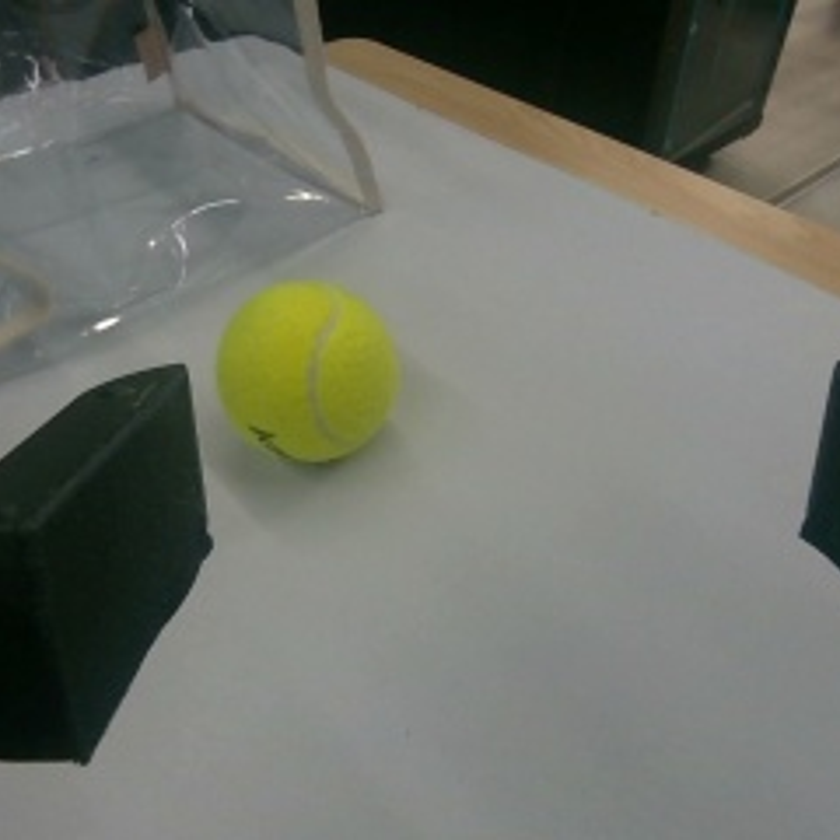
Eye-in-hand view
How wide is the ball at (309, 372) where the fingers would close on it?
6.6 centimetres
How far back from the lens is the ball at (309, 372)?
25.8 centimetres
